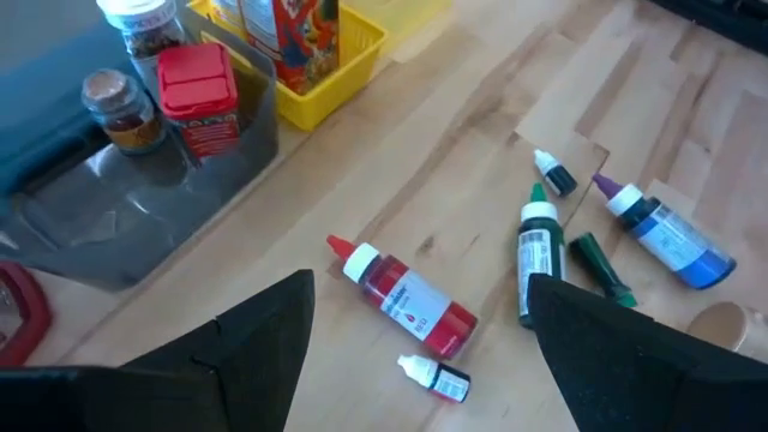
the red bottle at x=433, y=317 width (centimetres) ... 3
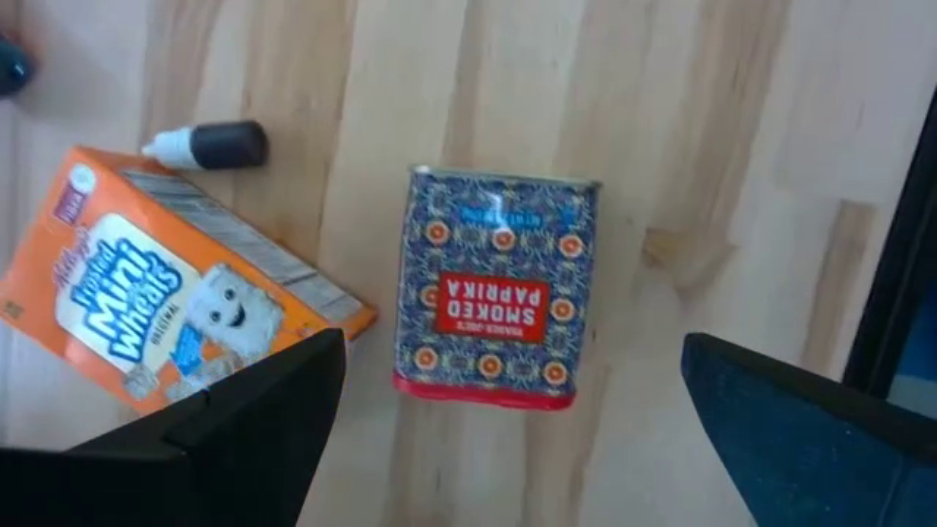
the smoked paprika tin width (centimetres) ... 6
